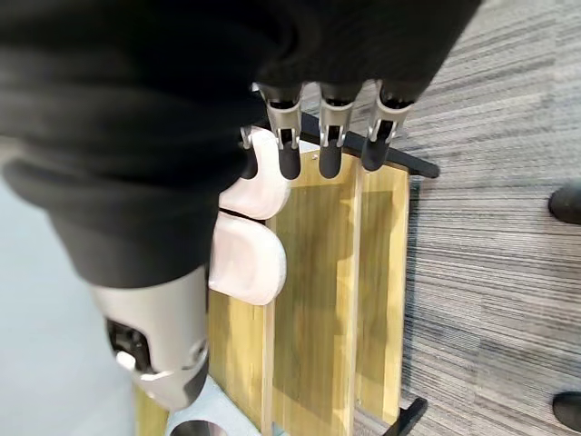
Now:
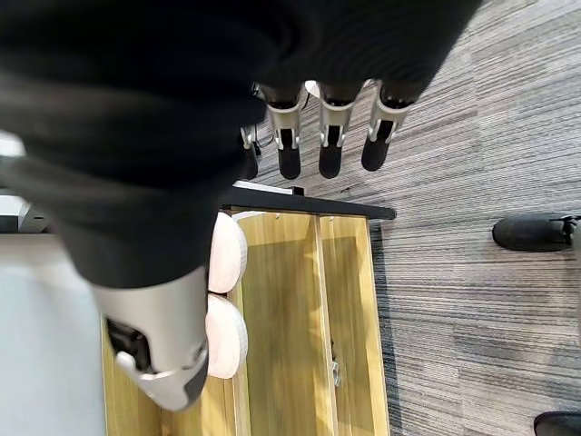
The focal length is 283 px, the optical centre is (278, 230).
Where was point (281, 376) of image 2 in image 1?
[301, 321]
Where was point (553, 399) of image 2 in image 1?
[578, 377]
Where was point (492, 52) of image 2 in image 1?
out of view
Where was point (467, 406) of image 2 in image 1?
[482, 375]
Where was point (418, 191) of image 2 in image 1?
[469, 148]
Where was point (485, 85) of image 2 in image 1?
[568, 30]
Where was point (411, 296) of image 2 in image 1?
[442, 261]
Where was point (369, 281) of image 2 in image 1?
[401, 239]
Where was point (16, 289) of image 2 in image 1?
hidden
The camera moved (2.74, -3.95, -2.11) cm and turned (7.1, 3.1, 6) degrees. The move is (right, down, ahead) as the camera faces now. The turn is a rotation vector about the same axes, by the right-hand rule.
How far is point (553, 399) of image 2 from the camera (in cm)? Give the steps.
Match in image 1: (578, 377)
Lens distortion: too large to triangulate
Depth by eye ≈ 46.6 cm
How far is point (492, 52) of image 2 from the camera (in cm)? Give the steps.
Match in image 1: out of view, so can't triangulate
Depth by eye ≈ 52.4 cm
